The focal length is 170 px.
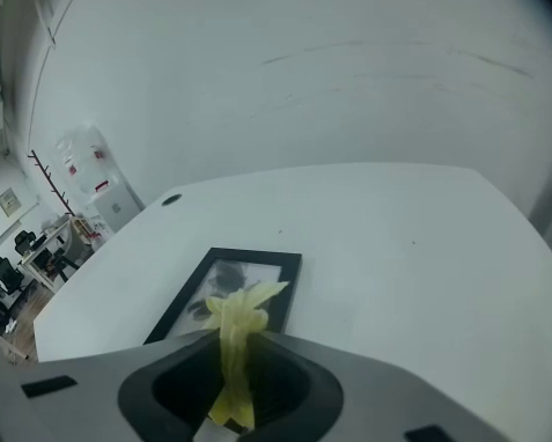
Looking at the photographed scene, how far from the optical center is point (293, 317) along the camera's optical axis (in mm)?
138

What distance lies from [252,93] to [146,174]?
0.797 meters

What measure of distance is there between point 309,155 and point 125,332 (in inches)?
28.32

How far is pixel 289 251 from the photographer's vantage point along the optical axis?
0.206 metres

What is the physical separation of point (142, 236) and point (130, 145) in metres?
0.862

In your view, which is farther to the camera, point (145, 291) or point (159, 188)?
point (159, 188)

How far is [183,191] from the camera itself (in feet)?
1.678

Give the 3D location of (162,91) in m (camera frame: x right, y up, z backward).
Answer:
(-0.461, 0.592, -0.583)

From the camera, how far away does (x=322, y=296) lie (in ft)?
0.494

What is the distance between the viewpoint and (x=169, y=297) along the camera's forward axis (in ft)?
0.560

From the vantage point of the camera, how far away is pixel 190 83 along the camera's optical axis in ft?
1.832

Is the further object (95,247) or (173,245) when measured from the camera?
(95,247)

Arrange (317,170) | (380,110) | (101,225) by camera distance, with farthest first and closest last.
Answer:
(101,225)
(380,110)
(317,170)

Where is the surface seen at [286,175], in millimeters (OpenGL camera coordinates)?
(26, 106, -411)

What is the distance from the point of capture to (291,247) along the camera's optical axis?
211 millimetres

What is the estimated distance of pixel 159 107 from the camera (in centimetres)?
62.7

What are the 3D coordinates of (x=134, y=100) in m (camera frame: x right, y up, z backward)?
(-0.652, 0.633, -0.606)

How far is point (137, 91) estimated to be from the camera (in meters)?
0.581

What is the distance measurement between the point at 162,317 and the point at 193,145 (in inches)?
31.00

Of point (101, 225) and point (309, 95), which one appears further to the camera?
point (101, 225)

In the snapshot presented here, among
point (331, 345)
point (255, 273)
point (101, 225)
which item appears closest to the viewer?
point (331, 345)

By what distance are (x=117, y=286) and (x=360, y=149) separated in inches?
30.58

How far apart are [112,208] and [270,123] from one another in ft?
3.668
